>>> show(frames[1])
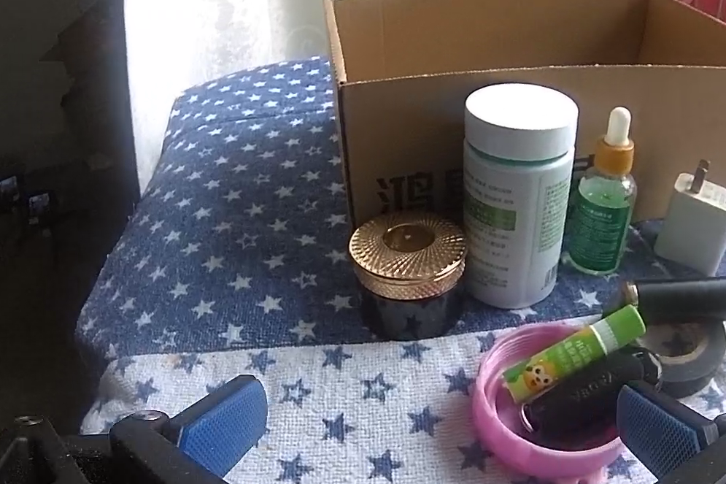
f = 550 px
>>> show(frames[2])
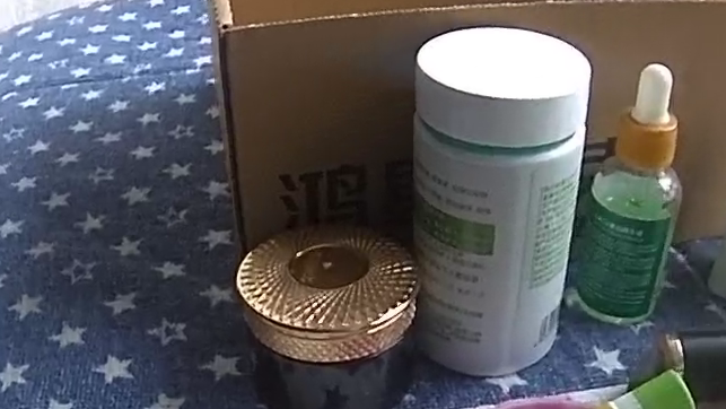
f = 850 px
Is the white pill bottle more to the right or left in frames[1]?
right

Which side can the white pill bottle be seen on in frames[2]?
right

